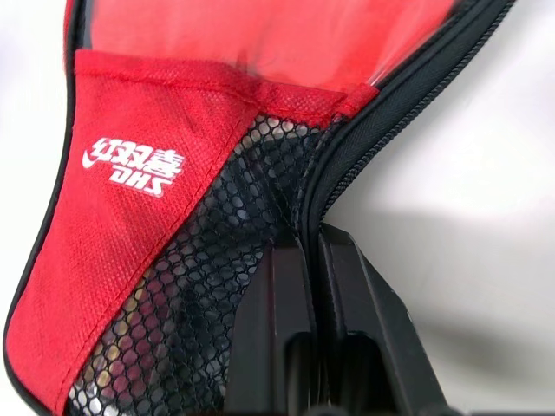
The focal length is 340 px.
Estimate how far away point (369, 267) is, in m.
0.072
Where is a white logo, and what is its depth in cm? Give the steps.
Location: (143, 169)
Endpoints: (125, 185), (138, 145)
Size in pixels = √((138 - 125)² + (185 - 145)²) = 42 px
Physical size ≈ 1.3 cm
Depth = focal length × physical size / size in pixels = 340 × 1.3 / 42 = 10.5 cm
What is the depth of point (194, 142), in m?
0.103
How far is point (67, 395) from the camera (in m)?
0.093
